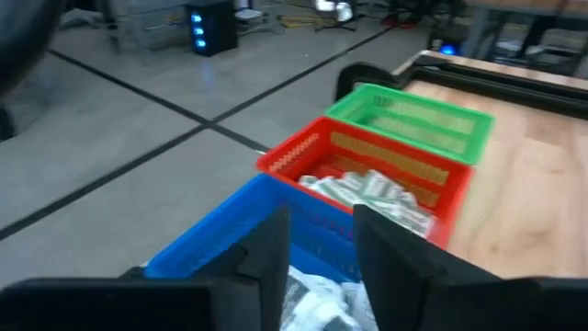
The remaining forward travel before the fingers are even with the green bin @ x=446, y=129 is 248 millimeters.
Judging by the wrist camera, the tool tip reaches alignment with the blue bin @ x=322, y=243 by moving down.
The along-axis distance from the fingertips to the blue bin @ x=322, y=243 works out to 103 millimeters.
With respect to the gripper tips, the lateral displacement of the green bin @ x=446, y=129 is 166 millimeters to the right.
